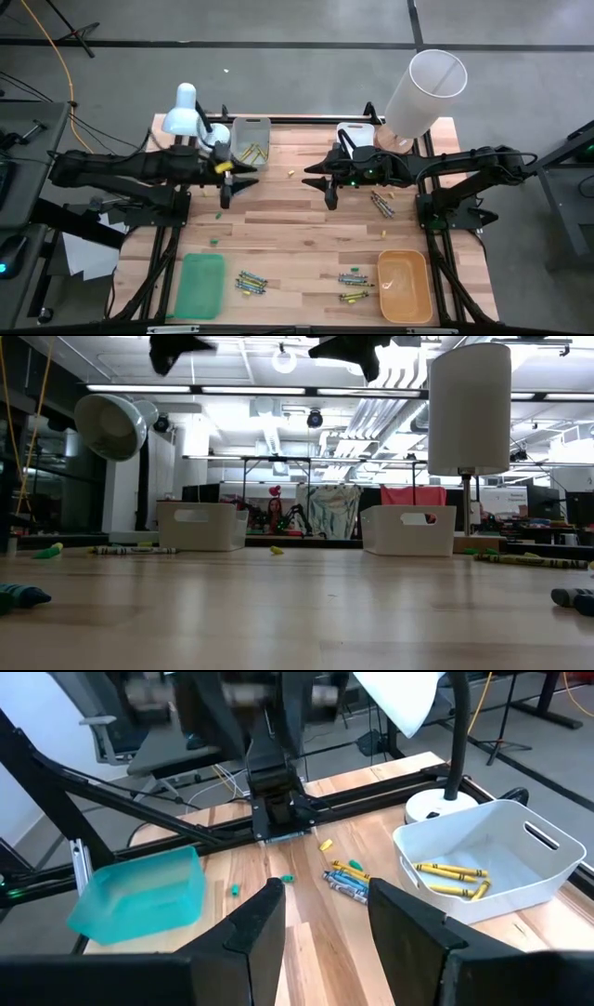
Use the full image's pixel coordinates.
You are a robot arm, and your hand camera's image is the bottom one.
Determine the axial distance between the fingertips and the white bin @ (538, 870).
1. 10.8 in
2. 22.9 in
1
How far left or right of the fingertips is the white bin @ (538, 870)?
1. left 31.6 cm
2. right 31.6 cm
2
